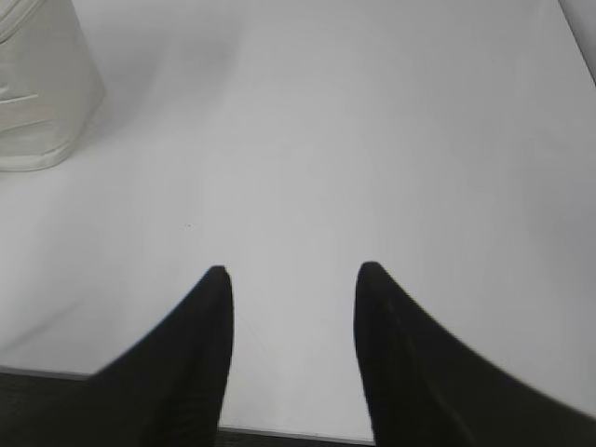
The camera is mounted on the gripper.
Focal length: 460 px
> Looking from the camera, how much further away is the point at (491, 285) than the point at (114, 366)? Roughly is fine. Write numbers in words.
Eleven inches
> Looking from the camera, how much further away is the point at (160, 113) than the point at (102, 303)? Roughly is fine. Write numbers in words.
Four inches
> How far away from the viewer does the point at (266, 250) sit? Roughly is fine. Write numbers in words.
Fifteen inches
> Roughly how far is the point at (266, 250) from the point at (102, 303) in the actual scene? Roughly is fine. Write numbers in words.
Five inches
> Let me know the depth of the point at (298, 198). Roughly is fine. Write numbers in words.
Sixteen inches
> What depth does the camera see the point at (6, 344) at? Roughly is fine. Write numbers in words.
Thirteen inches
